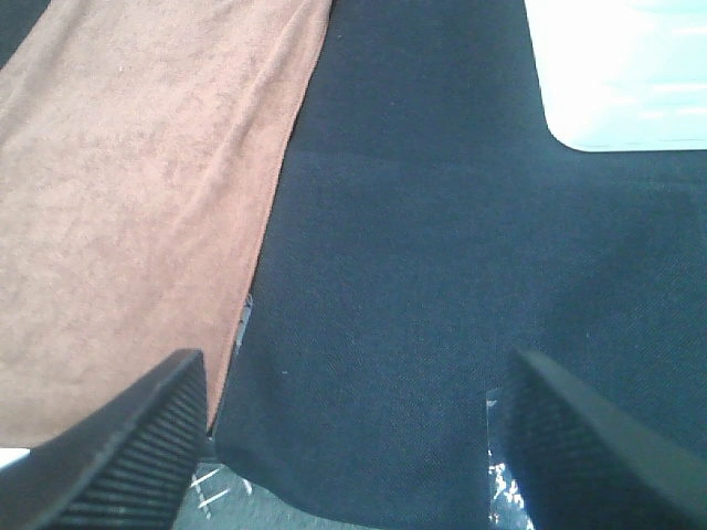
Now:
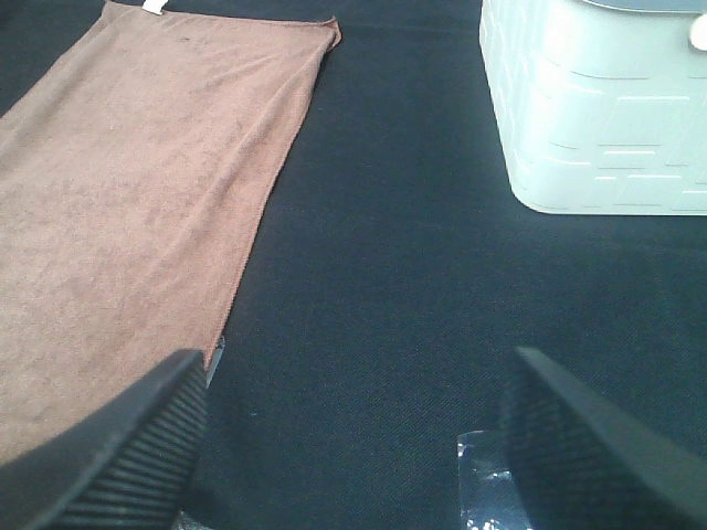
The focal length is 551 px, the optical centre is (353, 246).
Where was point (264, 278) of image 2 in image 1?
[288, 233]
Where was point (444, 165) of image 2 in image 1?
[474, 98]
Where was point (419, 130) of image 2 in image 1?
[446, 58]
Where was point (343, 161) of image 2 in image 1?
[364, 99]
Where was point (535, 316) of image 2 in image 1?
[568, 266]
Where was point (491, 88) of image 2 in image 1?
[526, 8]
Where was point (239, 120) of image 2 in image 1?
[252, 55]
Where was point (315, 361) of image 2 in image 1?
[342, 319]
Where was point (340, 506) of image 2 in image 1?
[372, 460]
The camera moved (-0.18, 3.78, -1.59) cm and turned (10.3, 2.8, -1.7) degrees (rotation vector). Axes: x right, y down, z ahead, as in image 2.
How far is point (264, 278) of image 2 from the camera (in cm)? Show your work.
Match in image 1: (288, 233)
Lens distortion: small
Corrected for the turn = (288, 233) rotated by (-10.3, -2.8, 1.7) degrees = (258, 331)
Parallax in y = 331 − 278 = 53 px
Pixels from centre = 331 − 246 = 85 px
Depth = (focal length × move down − pixels from centre × move ahead) ÷ parallax = (551 × 3.78 − 85 × (-1.59)) ÷ 53 = (2082.78 − (-135.15)) ÷ 53 = 2217.93 ÷ 53 = 41.8 cm
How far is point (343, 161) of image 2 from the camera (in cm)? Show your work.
Match in image 1: (364, 99)
Lens distortion: small
Corrected for the turn = (364, 99) rotated by (-10.3, -2.8, 1.7) degrees = (340, 201)
Parallax in y = 201 − 161 = 40 px
Pixels from centre = 201 − 246 = -45 px
Depth = (focal length × move down − pixels from centre × move ahead) ÷ parallax = (551 × 3.78 − (-45) × (-1.59)) ÷ 40 = (2082.78 − 71.55) ÷ 40 = 2011.23 ÷ 40 = 50.3 cm
